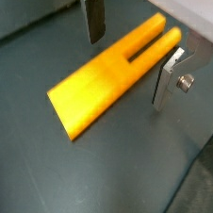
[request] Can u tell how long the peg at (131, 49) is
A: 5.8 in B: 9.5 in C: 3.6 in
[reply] A: 5.8 in
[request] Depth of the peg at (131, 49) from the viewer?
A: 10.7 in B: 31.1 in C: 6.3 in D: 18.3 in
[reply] C: 6.3 in
